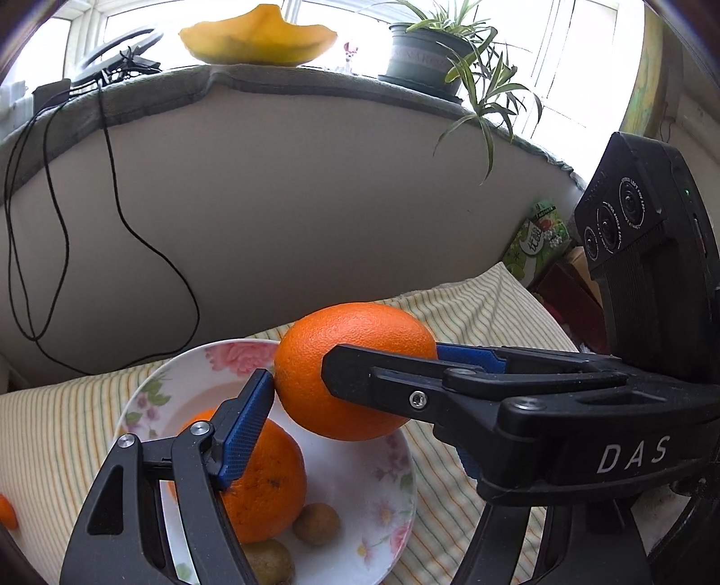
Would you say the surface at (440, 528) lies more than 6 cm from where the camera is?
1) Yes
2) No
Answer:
1) Yes
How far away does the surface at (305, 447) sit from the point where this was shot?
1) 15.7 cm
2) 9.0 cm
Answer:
1) 15.7 cm
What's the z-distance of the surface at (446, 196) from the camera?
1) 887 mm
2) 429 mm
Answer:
2) 429 mm
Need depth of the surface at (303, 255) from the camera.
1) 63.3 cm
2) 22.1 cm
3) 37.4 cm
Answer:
3) 37.4 cm
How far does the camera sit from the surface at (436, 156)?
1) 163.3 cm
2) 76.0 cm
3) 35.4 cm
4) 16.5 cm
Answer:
3) 35.4 cm
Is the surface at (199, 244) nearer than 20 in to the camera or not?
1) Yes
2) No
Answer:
1) Yes
